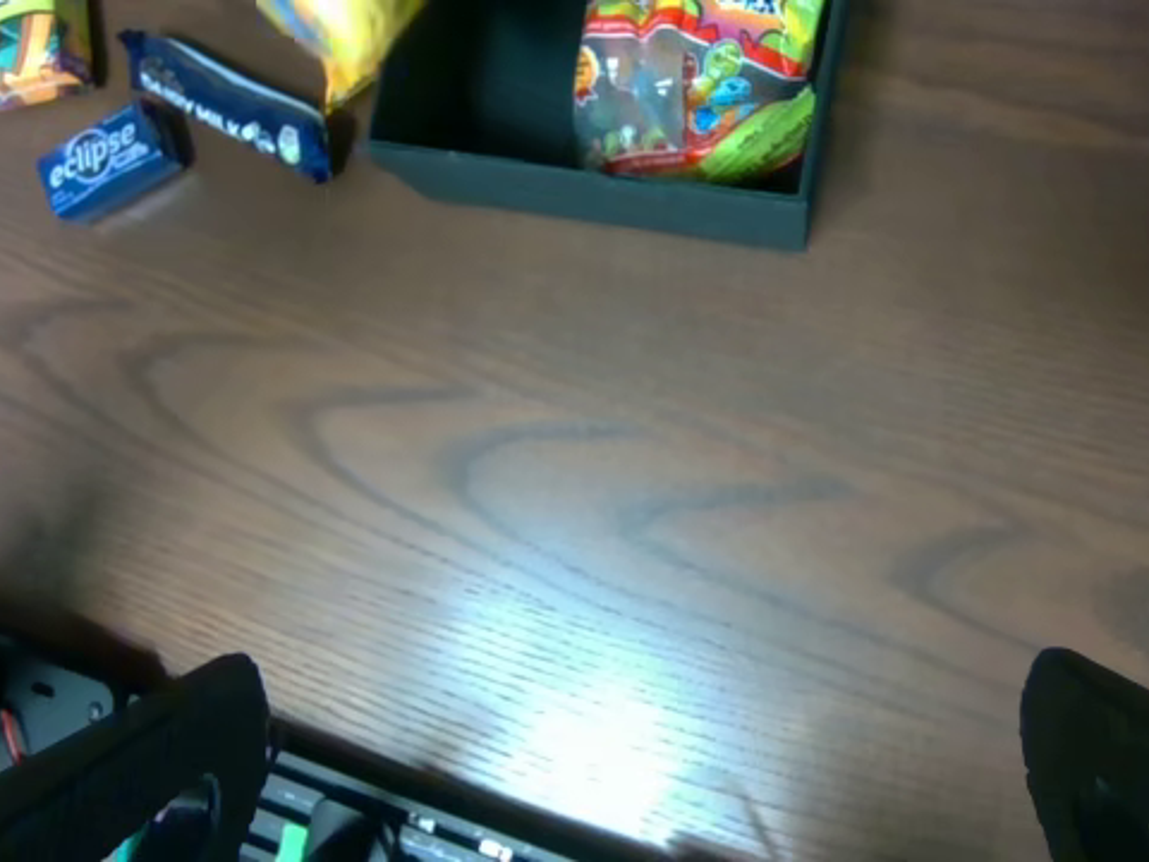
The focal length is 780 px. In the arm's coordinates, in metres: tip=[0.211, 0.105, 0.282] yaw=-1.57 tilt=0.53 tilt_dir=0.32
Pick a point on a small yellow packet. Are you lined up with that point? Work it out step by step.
Small yellow packet: pixel (365, 37)
Where the gripper would land: (742, 539)
Gap right in the picture ~ -0.183 m
Gap up in the picture ~ 0.249 m
Picture right, in the arm's axes = (cos(yaw), sin(yaw)) = (cos(-1.57), sin(-1.57)) = (0.001, -1.000)
Picture up, in the arm's axes = (-sin(yaw), cos(yaw)) = (1.000, 0.001)
Move = gap right * picture right + gap up * picture up = -0.183 * (0.001, -1.000) + 0.249 * (1.000, 0.001) = (0.249, 0.183) m
Goal = tip + move = (0.211, 0.105) + (0.249, 0.183) = (0.460, 0.288) m
Length of the move = sqrt(0.249**2 + 0.183**2) = 0.309 m
Lined up (within 0.02 m)? 0.309 >= 0.02, so no
